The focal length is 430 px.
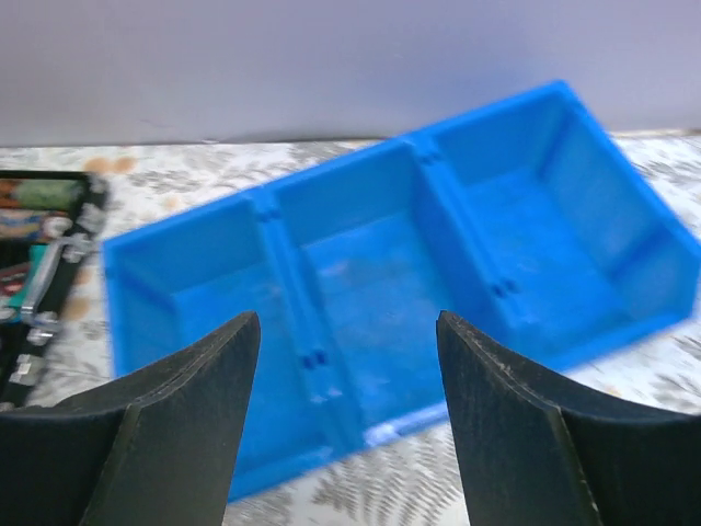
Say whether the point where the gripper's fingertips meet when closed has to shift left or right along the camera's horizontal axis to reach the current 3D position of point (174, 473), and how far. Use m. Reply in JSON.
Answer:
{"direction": "left", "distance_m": 0.032}

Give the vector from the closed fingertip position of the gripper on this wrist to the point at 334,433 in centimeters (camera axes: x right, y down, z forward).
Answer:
(-1.1, 10.7, 17.7)

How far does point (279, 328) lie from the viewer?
444mm

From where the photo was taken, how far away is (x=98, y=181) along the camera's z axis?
0.521 metres

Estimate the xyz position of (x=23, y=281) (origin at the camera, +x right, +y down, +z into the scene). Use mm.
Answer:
(-374, 15, 486)

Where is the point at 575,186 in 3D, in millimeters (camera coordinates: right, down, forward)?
(227, -82, 431)

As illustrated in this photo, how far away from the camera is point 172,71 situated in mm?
465

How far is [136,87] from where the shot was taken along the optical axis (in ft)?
1.600

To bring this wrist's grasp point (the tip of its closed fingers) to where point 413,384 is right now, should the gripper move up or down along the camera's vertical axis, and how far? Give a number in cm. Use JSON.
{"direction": "down", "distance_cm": 9.1}

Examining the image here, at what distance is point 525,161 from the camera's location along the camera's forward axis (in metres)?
0.483

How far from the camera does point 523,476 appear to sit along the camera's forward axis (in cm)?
7.6

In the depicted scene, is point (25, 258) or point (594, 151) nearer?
point (594, 151)

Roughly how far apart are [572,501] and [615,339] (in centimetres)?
34.5

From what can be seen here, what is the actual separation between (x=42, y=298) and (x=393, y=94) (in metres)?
0.434

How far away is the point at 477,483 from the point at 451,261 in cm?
30.3

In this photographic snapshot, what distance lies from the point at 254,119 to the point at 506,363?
50.0 cm

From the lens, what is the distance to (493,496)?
92 mm

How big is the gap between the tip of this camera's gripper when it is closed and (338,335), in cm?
28.9

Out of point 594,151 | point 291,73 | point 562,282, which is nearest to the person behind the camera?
point 594,151

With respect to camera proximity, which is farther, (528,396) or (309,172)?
(309,172)

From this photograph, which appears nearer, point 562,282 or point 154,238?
point 154,238

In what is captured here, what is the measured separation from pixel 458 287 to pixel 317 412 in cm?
17.7

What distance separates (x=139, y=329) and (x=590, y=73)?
509mm

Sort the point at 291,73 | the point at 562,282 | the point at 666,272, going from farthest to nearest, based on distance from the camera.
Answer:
1. the point at 291,73
2. the point at 562,282
3. the point at 666,272

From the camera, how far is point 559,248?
1.469 ft

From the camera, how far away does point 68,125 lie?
0.557 meters

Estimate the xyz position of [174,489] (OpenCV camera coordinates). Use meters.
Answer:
(-0.033, 0.042, 0.080)
